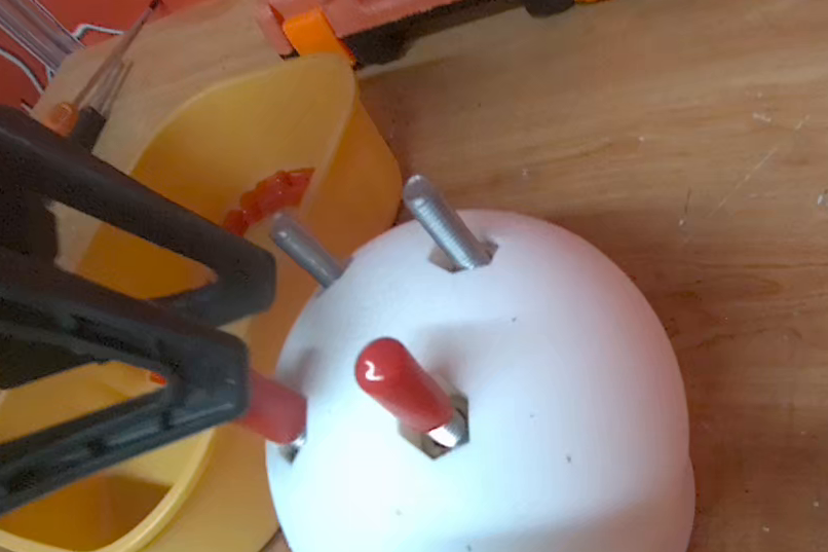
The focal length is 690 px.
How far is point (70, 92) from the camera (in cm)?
72.7
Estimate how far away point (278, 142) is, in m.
0.41
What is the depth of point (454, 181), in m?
0.36
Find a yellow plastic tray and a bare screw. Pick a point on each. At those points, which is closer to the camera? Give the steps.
Yellow plastic tray: pixel (181, 509), depth ≈ 25.2 cm
Bare screw: pixel (468, 252), depth ≈ 16.0 cm
Depths: 16.0 < 25.2
Closer: bare screw
